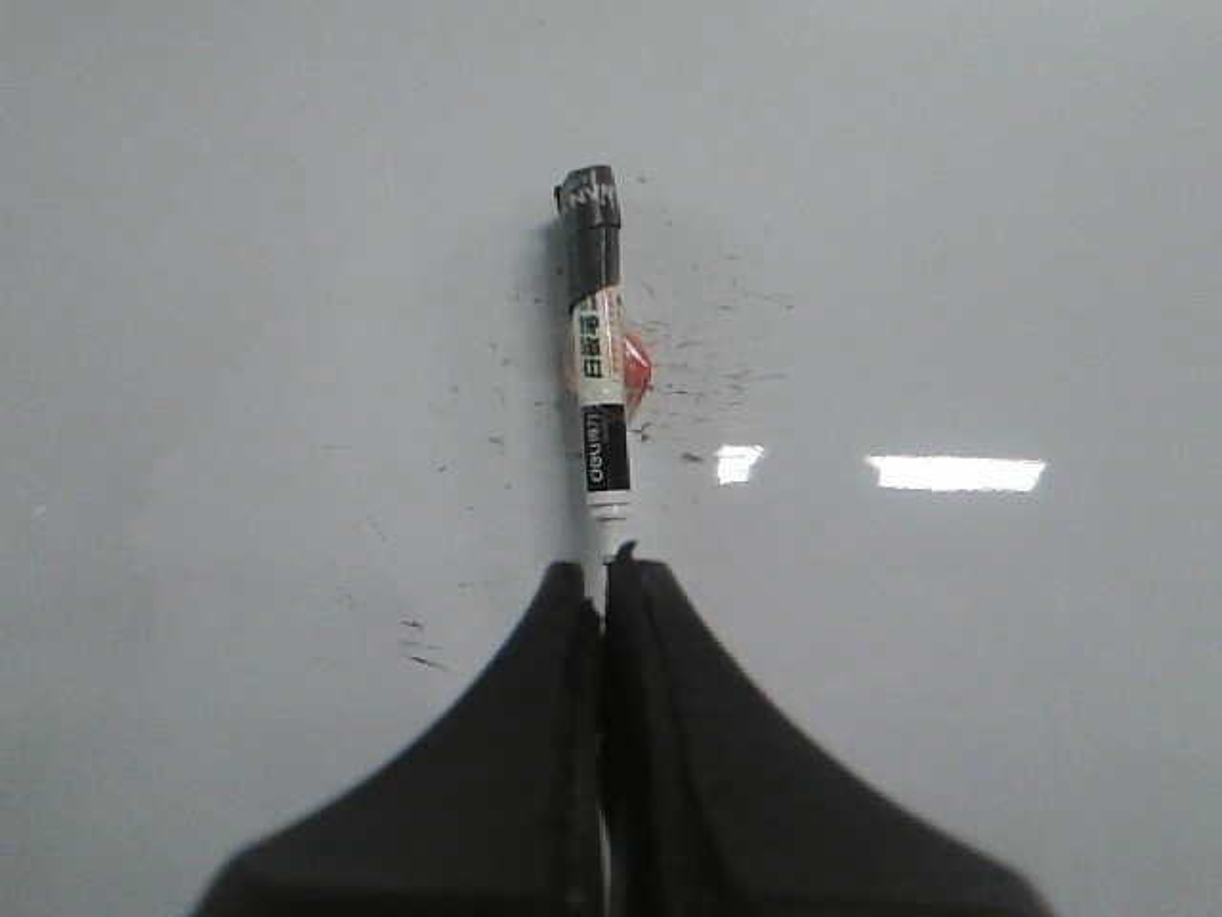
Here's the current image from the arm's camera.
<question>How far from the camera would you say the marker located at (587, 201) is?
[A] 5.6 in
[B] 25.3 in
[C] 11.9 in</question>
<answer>[C]</answer>
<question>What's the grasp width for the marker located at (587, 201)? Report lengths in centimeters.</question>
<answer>1.7 cm</answer>
